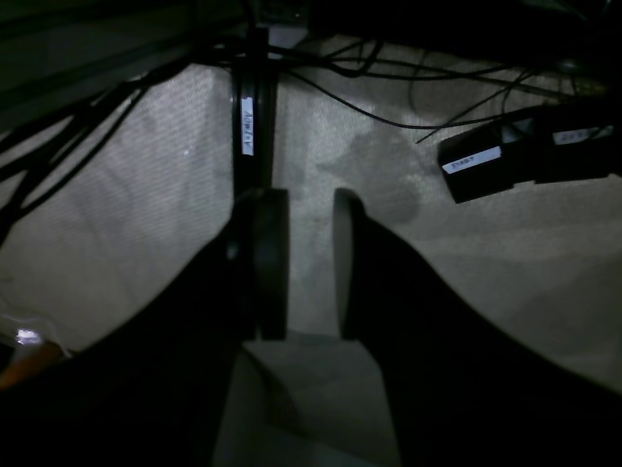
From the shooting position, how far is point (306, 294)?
816 millimetres

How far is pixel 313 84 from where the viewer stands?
1.787 feet

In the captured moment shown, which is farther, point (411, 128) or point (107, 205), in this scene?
point (107, 205)

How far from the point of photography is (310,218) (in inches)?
27.18

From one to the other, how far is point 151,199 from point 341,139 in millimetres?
503

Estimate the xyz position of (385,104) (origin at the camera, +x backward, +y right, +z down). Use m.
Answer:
(-0.536, 0.114, -0.196)

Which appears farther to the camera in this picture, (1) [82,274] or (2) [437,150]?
(1) [82,274]

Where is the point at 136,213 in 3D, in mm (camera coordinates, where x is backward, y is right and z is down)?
(-887, -425, -48)

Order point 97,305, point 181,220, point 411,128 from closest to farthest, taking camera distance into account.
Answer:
point 411,128 → point 181,220 → point 97,305

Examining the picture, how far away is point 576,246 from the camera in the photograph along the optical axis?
1.834ft

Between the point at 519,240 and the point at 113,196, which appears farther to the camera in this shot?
the point at 113,196

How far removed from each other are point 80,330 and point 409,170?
133.3cm

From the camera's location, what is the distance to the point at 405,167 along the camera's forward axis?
57.8cm

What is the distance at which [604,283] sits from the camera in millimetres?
582

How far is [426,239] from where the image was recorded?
2.089ft

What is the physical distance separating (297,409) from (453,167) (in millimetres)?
916

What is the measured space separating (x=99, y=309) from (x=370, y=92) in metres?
1.13

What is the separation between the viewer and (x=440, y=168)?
20.71 inches

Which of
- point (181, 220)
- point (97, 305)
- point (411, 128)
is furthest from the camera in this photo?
point (97, 305)

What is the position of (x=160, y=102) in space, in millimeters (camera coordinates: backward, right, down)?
(-695, -288, -252)

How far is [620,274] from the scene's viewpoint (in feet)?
1.84

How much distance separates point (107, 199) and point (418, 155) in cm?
74.4

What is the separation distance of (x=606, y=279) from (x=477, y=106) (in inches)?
14.98
